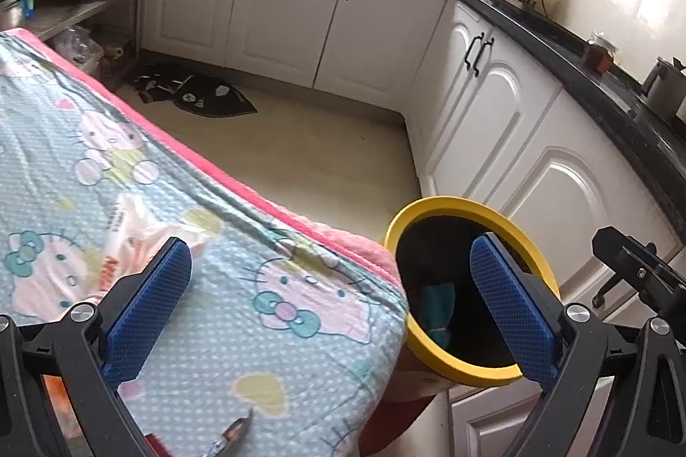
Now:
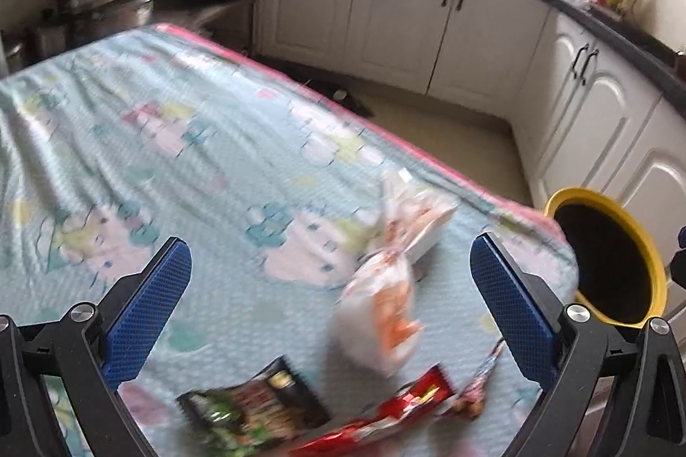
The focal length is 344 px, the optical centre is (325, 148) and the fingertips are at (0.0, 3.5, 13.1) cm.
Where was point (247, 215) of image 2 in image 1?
[8, 242]
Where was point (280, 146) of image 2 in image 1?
[55, 164]
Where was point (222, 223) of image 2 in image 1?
out of view
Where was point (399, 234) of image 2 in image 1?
[114, 277]
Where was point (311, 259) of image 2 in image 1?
[53, 292]
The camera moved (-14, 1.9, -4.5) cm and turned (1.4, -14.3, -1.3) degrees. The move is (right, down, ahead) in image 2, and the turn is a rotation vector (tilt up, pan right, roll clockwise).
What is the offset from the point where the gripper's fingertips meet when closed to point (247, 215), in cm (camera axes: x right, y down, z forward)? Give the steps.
Same point in image 1: (8, 242)
Lens distortion: too large to triangulate
Depth by eye: about 27.9 cm
Right of the camera: about -6.5 cm
Down from the camera: about 5.6 cm
Offset = (right, down, depth) - fingertips = (-6.5, 5.6, 27.9) - (0.0, 3.5, 13.1) = (-6.5, 2.1, 14.8) cm
Would the fingertips close on that exact spot? no
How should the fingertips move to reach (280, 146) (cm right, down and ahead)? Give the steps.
Same point in image 1: (55, 164)
Lens distortion: too large to triangulate
Depth by eye: about 34.9 cm
Right of the camera = (x - centre x) * depth / focal length = (280 - 325) * 34.9 / 344 = -4.6 cm
Down from the camera = (y - centre y) * depth / focal length = (146 - 148) * 34.9 / 344 = -0.2 cm
Offset = (right, down, depth) - fingertips = (-4.6, -0.2, 34.9) - (0.0, 3.5, 13.1) = (-4.6, -3.7, 21.8) cm
Would the fingertips close on that exact spot? no
